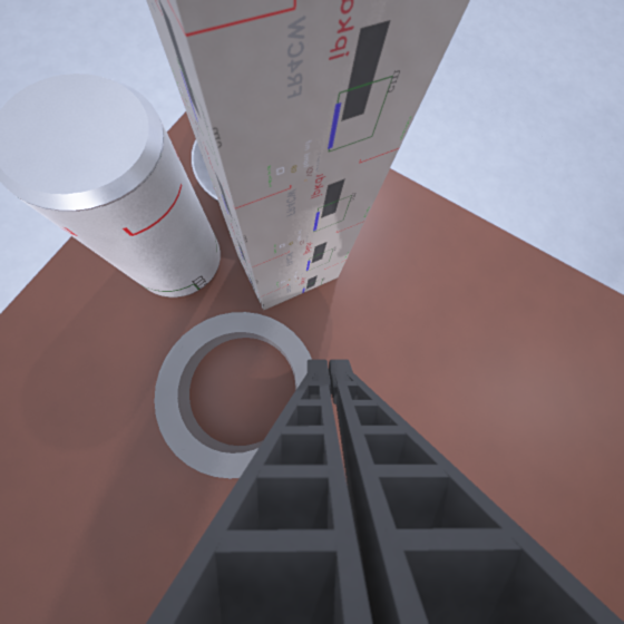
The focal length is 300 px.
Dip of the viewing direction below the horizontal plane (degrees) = 75
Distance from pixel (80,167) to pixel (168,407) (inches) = 5.4
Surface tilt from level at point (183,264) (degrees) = 90
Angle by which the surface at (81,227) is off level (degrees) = 90
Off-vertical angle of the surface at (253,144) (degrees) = 0
